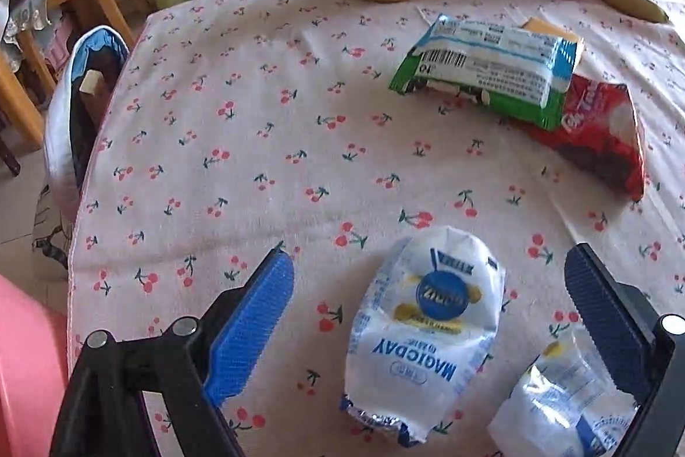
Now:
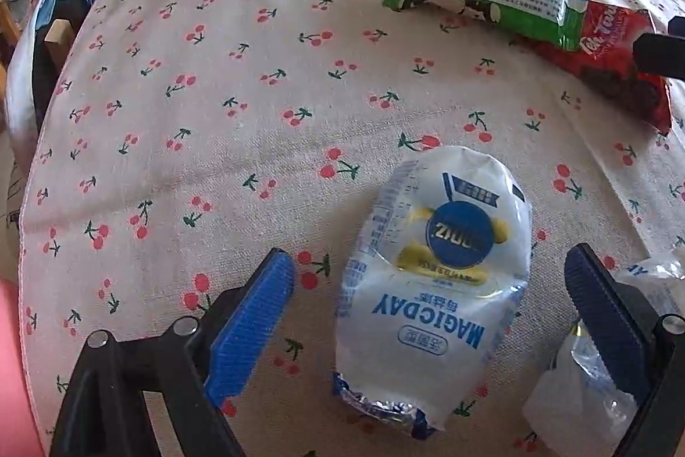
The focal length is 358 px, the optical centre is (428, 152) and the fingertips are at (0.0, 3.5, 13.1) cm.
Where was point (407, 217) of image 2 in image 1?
[402, 282]
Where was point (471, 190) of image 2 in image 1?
[452, 261]
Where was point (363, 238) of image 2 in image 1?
[368, 296]
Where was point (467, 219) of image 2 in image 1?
[447, 284]
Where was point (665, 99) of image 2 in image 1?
[638, 167]
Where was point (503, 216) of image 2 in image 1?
[477, 282]
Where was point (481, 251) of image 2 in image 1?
[458, 309]
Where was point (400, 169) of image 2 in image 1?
[398, 244]
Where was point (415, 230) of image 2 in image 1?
[408, 292]
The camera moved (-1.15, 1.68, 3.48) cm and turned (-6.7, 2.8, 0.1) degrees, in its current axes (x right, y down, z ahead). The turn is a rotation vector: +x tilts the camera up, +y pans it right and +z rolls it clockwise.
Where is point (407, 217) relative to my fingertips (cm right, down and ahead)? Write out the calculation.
Same point in image 1: (402, 282)
Lens distortion: too large to triangulate
Depth by eye ≈ 11.6 cm
Right of the camera = (x - centre x) · depth / focal length = (407 - 428) · 11.6 / 358 = -0.7 cm
Down from the camera = (y - centre y) · depth / focal length = (217 - 152) · 11.6 / 358 = 2.1 cm
From the fingertips = (right, down, depth) - fingertips = (-0.7, 2.1, 11.6) - (0.0, 3.5, 13.1) = (-0.7, -1.4, -1.5) cm
Is that point where the fingertips would close? maybe
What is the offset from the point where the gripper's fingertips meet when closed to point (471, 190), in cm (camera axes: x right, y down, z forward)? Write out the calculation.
Same point in image 1: (452, 261)
Lens distortion: small
With the camera's turn undone = (452, 261) rotated by (6.7, -2.8, -0.1) degrees = (434, 216)
Shift in x = 434 - 471 = -37 px
Pixels from centre = 434 - 428 = 6 px
Depth = (focal length · move right - pixels from centre · move ahead) / shift = (358 · (-1.15) - 6 · 3.48) / (-37) = (-411.7 - 20.88) / (-37) = -432.58 / (-37) = 11.7 cm
Right of the camera = (x - centre x) · depth / focal length = (471 - 428) · 11.7 / 358 = 1.4 cm
Down from the camera = (y - centre y) · depth / focal length = (190 - 152) · 11.7 / 358 = 1.2 cm
From the fingertips = (right, down, depth) - fingertips = (1.4, 1.2, 11.7) - (0.0, 3.5, 13.1) = (1.4, -2.3, -1.4) cm
Is that point where the fingertips would close? no
